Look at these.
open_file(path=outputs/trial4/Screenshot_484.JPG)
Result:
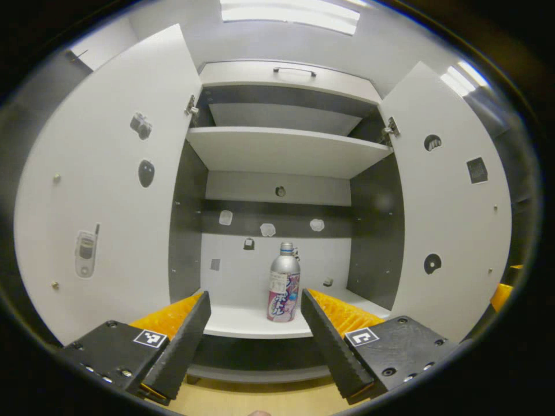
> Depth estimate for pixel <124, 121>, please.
about 12.7 centimeters
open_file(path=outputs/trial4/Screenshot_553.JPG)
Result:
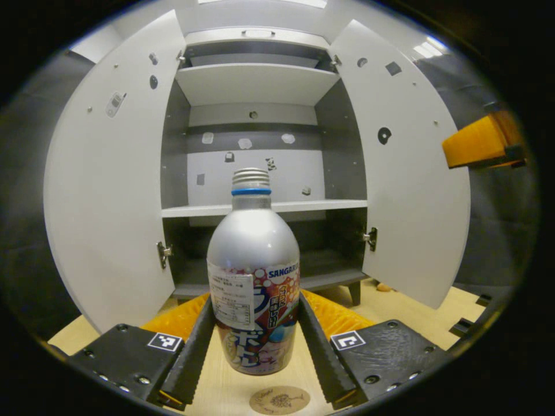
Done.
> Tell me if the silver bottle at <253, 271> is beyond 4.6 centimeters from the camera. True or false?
true
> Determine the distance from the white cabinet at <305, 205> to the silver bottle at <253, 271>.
about 26.7 centimeters
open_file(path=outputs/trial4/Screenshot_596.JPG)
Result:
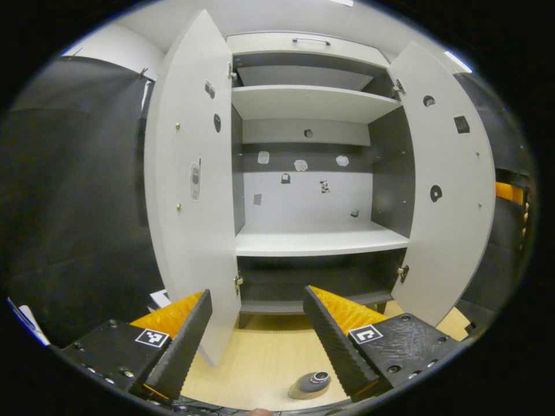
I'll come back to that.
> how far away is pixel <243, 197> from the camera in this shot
about 63.3 centimeters
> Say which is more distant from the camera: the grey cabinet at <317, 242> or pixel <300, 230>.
pixel <300, 230>
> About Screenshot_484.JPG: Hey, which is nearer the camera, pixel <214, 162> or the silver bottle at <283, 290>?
the silver bottle at <283, 290>
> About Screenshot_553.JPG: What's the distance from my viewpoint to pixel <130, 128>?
about 18.4 centimeters
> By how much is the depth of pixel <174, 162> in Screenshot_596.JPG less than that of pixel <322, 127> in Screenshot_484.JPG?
39.0 centimeters
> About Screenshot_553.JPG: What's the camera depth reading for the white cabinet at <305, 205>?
about 34.2 centimeters
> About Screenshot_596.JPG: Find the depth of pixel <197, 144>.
about 20.4 centimeters
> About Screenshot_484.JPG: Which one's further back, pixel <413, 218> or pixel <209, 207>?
pixel <209, 207>
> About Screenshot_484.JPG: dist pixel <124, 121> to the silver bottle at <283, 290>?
about 38.6 centimeters
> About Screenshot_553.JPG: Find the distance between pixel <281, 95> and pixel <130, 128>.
about 53.4 centimeters
